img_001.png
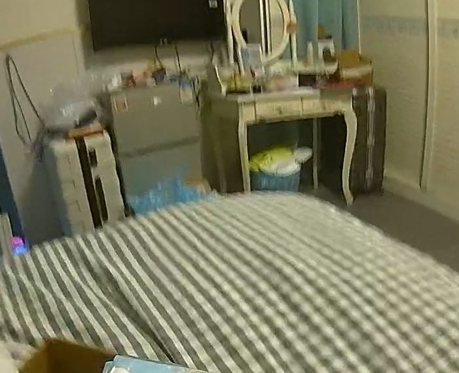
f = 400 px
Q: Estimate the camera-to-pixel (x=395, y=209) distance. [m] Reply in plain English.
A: Looking through the camera, pixel (x=395, y=209) is about 2.31 metres away.
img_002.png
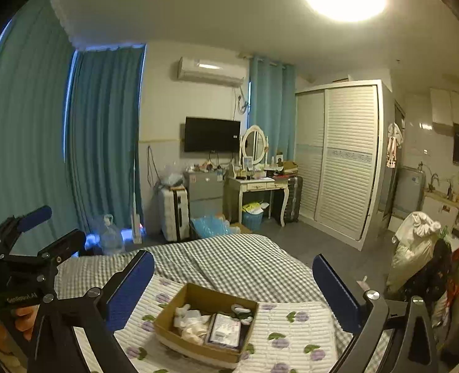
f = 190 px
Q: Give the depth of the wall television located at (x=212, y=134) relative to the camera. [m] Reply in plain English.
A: Along the camera's viewing axis, the wall television located at (x=212, y=134) is 2.33 metres out.
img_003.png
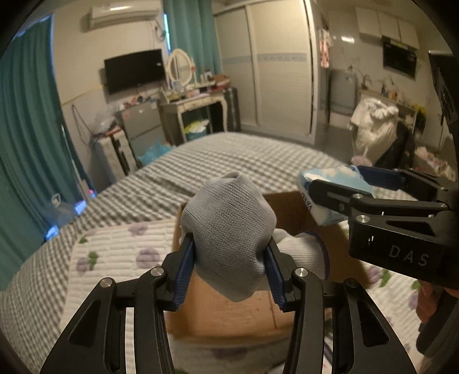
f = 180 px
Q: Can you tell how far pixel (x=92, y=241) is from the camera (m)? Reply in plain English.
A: Seen from the camera, pixel (x=92, y=241) lies at a depth of 0.30 metres.
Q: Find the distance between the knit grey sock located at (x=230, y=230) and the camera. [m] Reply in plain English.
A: From where the picture was taken, the knit grey sock located at (x=230, y=230) is about 0.10 metres away.
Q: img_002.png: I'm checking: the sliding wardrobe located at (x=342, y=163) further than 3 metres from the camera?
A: no
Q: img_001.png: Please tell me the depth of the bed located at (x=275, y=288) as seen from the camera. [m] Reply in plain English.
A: Measured from the camera, the bed located at (x=275, y=288) is 0.47 metres away.
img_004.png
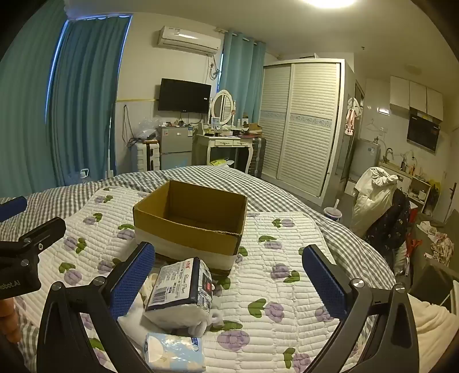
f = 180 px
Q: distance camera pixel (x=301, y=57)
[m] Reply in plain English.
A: Measured from the camera, pixel (x=301, y=57) is 2.12 metres away.
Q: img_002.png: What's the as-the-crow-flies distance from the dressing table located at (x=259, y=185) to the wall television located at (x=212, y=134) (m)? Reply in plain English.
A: From the dressing table located at (x=259, y=185) to the wall television located at (x=212, y=134) it is 0.86 metres.
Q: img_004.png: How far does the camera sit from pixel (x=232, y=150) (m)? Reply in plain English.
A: Seen from the camera, pixel (x=232, y=150) lies at a depth of 2.73 metres.
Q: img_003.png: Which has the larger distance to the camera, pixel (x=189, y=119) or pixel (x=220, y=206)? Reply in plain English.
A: Of pixel (x=189, y=119) and pixel (x=220, y=206), the more distant from the viewpoint is pixel (x=189, y=119).
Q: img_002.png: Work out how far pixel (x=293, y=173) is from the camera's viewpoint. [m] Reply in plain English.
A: The estimated depth of pixel (x=293, y=173) from the camera is 2.56 metres.
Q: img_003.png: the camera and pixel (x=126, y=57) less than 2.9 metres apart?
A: yes
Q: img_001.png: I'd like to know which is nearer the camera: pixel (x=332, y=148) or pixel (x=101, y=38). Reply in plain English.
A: Looking at pixel (x=332, y=148) and pixel (x=101, y=38), the camera sits closer to pixel (x=101, y=38).
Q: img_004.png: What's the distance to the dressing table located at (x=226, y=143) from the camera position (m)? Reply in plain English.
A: Seen from the camera, the dressing table located at (x=226, y=143) lies at a depth of 2.29 metres.
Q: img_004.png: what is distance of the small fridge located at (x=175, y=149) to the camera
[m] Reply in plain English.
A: The estimated depth of the small fridge located at (x=175, y=149) from the camera is 1.96 metres.
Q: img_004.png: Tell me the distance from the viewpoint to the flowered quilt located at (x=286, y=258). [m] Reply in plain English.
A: The distance from the camera to the flowered quilt located at (x=286, y=258) is 0.40 metres.
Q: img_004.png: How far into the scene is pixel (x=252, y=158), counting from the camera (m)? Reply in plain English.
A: The distance from the camera to pixel (x=252, y=158) is 2.67 metres.
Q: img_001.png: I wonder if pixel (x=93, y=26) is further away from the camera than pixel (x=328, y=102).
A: no
